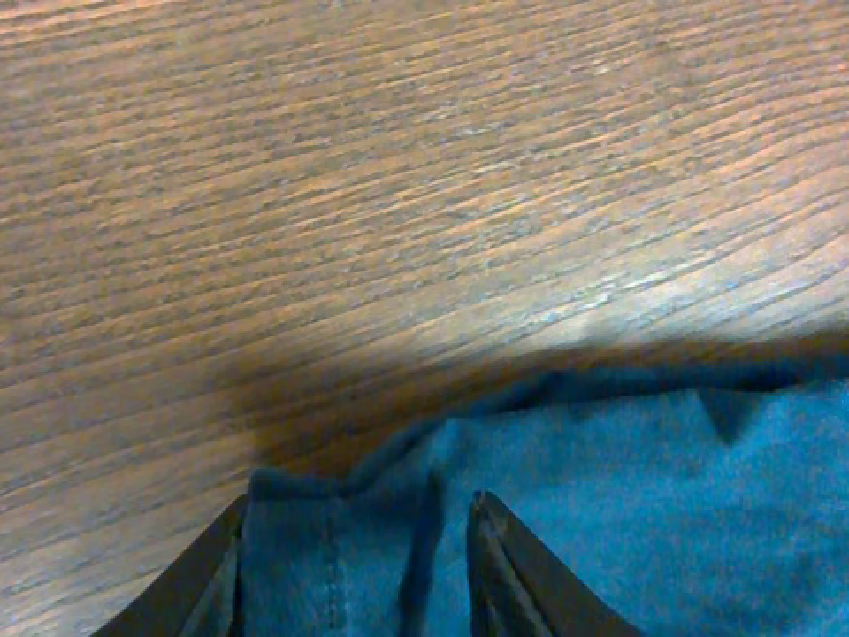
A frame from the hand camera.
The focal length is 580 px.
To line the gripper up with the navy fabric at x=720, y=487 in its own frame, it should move 0.082 m to the right and 0.021 m down.
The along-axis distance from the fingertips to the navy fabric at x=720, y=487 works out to 0.031 m.
